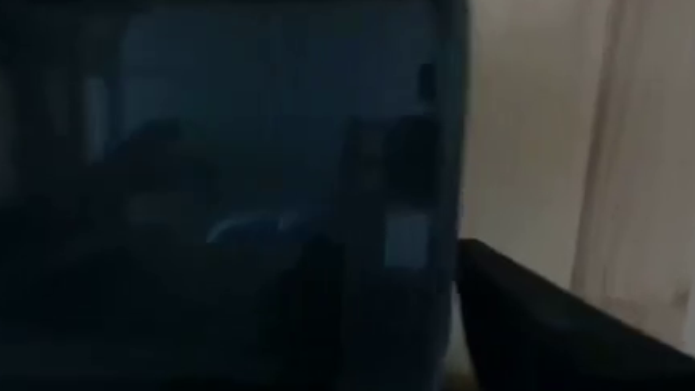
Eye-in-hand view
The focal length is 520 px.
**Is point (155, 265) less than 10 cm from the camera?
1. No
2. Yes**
1.

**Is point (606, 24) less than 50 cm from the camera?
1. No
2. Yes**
2.

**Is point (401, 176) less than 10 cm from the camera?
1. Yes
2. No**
2.

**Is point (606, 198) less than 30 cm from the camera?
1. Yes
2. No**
1.

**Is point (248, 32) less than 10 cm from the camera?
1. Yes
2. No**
2.

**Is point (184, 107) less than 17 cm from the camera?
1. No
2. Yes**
1.

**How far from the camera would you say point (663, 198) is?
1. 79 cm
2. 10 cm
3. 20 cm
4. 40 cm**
3.

